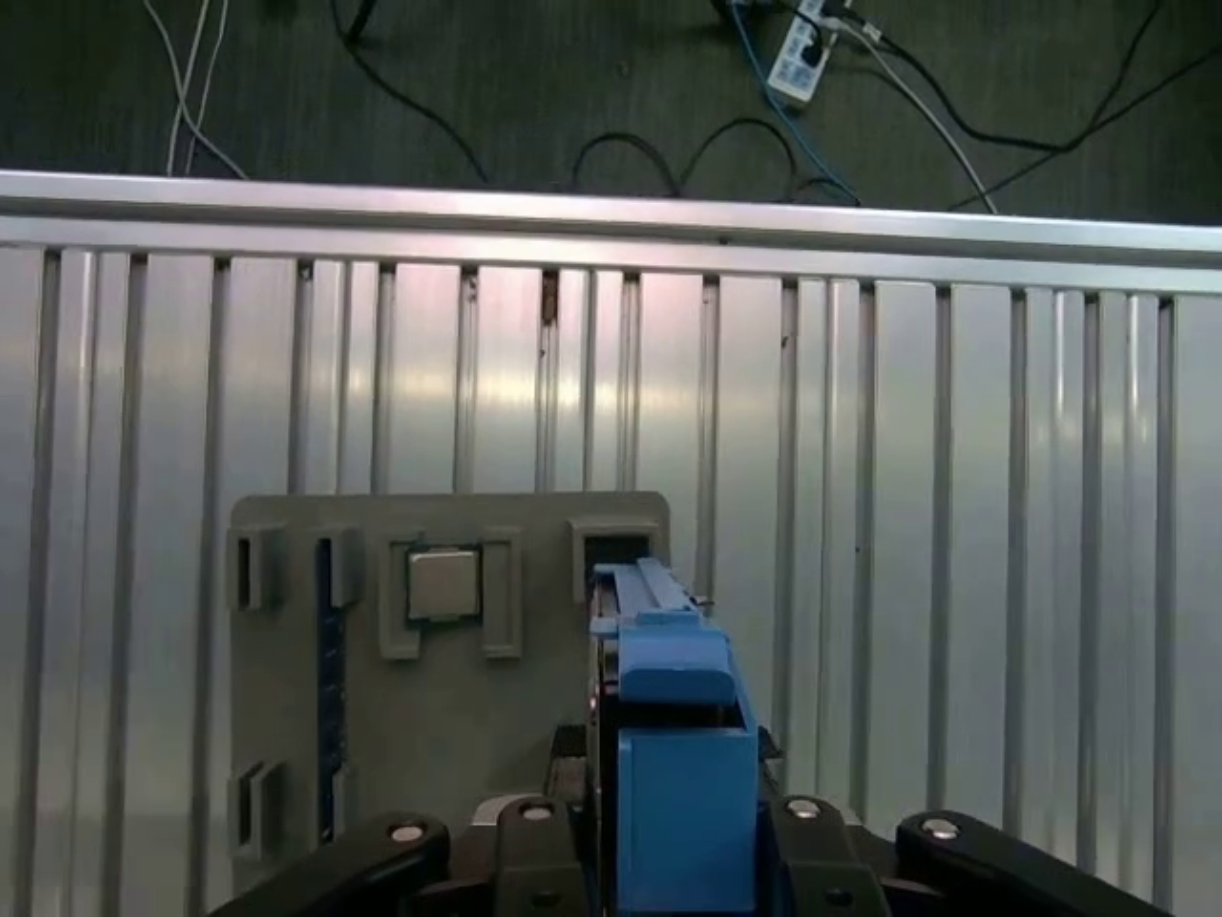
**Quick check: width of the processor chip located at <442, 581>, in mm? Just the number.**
31

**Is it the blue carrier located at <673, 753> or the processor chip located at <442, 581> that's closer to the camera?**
blue carrier

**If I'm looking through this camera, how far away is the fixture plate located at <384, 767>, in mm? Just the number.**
355

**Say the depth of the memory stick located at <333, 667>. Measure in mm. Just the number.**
349

